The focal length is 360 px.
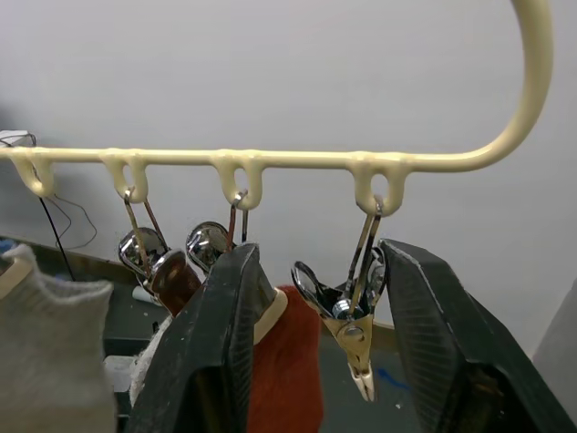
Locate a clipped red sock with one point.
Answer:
(283, 373)

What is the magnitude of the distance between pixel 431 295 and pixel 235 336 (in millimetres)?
39

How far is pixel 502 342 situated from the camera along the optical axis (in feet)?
0.208

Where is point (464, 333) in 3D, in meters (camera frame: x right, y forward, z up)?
(0.032, 0.064, -0.021)

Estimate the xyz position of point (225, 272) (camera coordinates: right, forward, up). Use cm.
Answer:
(-1.4, 8.1, -1.3)

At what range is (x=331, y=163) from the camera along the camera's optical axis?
0.109 m

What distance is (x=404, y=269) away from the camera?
3.40 inches

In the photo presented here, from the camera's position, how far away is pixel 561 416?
57mm

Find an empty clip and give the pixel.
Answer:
(347, 332)

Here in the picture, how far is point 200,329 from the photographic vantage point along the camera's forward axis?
65mm

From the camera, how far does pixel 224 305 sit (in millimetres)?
70

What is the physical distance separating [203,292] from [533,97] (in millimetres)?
91

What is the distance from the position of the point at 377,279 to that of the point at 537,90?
0.068 m

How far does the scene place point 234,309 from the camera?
70mm

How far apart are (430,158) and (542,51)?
3.8 centimetres

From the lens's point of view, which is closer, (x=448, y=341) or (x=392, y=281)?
(x=448, y=341)

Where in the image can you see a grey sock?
(48,354)

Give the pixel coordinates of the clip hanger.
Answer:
(299, 161)

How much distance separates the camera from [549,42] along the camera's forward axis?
3.16 inches
